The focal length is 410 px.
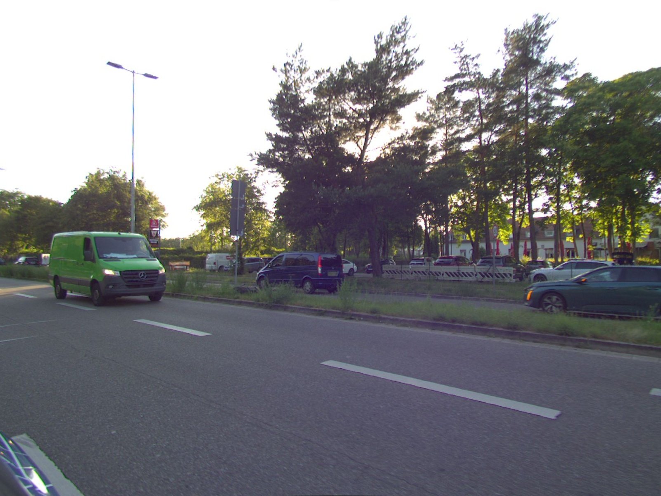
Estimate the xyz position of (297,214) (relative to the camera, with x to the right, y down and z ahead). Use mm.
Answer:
(-2052, -2045, 25777)

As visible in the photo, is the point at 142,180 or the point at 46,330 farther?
the point at 142,180

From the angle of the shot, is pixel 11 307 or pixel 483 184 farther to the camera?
pixel 483 184

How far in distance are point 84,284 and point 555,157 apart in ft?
104

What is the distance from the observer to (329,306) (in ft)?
34.4

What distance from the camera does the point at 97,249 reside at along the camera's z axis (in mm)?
15087

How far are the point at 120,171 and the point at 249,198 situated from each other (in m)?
31.6

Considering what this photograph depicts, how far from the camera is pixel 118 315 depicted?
10.9 m

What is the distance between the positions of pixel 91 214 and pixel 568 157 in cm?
5465

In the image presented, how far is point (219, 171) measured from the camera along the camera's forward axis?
35.8 m

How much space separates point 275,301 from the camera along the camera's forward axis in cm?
1126

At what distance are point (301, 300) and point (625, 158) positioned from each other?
1076 inches

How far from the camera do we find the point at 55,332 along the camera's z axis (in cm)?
834

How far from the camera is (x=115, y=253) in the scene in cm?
1523

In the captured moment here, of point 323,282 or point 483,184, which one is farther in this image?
point 483,184

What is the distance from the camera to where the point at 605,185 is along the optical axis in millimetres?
31781

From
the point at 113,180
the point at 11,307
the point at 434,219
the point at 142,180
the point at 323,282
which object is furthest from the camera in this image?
the point at 142,180

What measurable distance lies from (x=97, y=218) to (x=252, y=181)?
1230 inches

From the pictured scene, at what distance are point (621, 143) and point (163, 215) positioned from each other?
56.1 m

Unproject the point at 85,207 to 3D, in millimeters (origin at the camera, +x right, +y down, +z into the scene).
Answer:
(-35274, -5644, 59858)

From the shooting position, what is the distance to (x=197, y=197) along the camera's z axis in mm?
60732

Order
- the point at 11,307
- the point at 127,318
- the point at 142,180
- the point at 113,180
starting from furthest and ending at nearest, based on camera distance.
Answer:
the point at 142,180
the point at 113,180
the point at 11,307
the point at 127,318

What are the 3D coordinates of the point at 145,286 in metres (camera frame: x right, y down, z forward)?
(-6.21, 1.27, 13.94)
